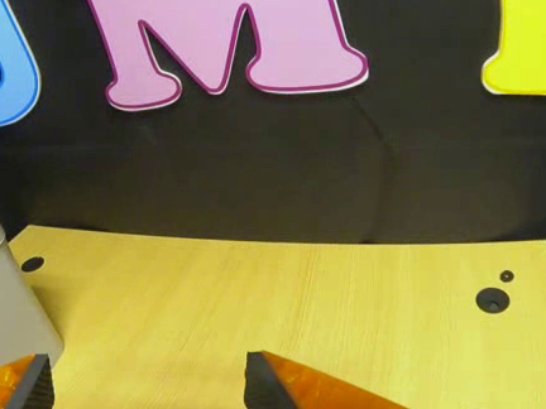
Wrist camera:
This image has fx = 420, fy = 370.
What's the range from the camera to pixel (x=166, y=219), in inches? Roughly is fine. The camera is 28 inches from pixel (x=166, y=219).
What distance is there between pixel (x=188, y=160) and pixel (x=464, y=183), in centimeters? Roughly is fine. approx 42 centimeters
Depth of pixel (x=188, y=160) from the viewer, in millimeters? Roughly 603 millimeters.
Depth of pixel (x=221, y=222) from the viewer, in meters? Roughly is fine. 0.69 meters.
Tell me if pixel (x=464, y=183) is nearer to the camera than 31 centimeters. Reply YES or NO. NO
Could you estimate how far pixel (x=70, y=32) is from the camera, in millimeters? About 471 millimeters.
